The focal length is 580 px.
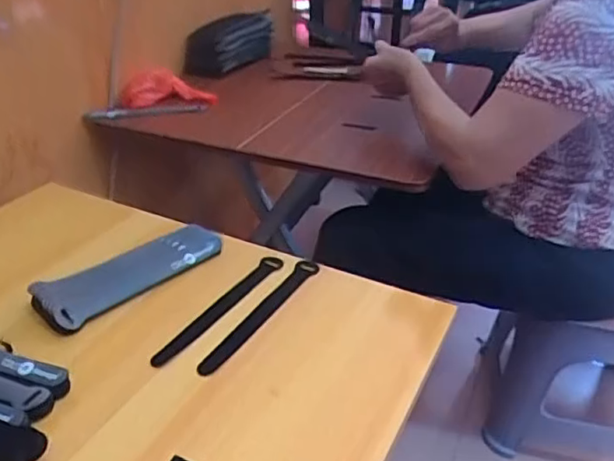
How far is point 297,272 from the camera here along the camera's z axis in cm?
65.2

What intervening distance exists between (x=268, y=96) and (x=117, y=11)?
0.313m

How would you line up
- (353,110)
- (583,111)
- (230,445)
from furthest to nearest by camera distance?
(353,110) → (583,111) → (230,445)

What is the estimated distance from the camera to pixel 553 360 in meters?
0.990

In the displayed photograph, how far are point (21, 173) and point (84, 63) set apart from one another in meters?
0.203

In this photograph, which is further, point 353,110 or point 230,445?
point 353,110

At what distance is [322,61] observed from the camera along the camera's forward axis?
4.087 feet

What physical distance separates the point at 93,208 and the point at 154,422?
1.226ft

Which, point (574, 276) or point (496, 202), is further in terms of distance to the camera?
point (496, 202)

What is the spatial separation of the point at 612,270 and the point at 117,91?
0.826 metres

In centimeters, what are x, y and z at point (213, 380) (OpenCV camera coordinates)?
(-8.1, 13.1, 51.0)

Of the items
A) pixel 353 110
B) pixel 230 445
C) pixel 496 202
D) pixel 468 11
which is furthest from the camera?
pixel 468 11

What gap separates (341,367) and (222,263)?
7.64 inches

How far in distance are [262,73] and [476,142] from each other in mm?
549

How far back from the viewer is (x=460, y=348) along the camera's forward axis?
1282mm

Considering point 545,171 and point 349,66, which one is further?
point 349,66

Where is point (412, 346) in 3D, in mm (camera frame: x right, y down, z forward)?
(103, 114, 571)

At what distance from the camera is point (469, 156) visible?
2.376 feet

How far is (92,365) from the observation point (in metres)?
0.532

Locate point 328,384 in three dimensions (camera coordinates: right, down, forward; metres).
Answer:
(0.020, 0.139, 0.527)

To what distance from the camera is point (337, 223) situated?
34.72 inches

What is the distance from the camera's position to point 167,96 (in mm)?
1014

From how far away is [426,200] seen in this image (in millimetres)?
893
